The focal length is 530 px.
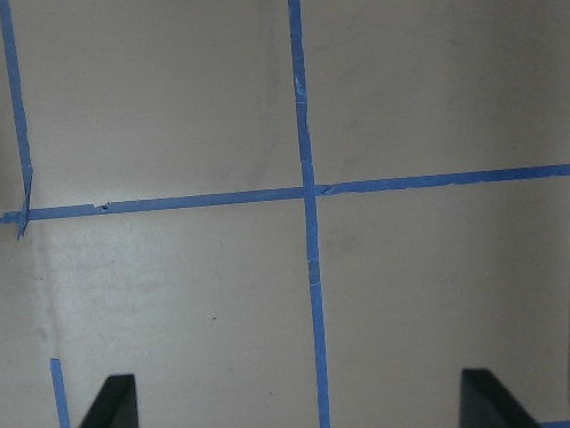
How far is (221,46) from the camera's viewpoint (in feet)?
1.440

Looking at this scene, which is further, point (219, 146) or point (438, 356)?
point (438, 356)

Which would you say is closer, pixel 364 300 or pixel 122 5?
pixel 122 5

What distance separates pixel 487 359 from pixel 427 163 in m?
0.191

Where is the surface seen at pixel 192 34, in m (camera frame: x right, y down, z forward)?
(-0.078, -0.151, 0.436)

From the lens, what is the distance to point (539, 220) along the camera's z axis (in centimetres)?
47.5

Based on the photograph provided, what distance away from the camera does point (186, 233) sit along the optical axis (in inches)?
18.56

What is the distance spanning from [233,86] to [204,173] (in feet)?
0.261

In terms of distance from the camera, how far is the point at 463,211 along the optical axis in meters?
0.472

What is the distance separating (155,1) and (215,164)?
0.145 meters

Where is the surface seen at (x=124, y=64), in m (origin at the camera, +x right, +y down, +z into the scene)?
(-0.137, -0.127, 0.440)

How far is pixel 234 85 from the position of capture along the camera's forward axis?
0.446m

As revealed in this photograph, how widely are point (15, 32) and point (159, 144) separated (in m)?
0.153

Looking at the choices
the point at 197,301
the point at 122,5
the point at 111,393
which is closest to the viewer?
the point at 111,393

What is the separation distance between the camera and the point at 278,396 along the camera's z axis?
1.656 feet

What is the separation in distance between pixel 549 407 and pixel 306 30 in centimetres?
41.0

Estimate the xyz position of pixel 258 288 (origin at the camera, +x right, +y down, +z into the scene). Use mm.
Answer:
(-24, 67, 483)

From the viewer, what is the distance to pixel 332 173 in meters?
0.463

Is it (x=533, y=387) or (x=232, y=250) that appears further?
(x=533, y=387)

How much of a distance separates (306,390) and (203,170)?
0.743 ft

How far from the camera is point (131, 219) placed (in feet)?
1.534

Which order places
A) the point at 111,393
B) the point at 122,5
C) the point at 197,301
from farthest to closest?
1. the point at 197,301
2. the point at 122,5
3. the point at 111,393

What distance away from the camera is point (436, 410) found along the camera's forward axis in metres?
0.510
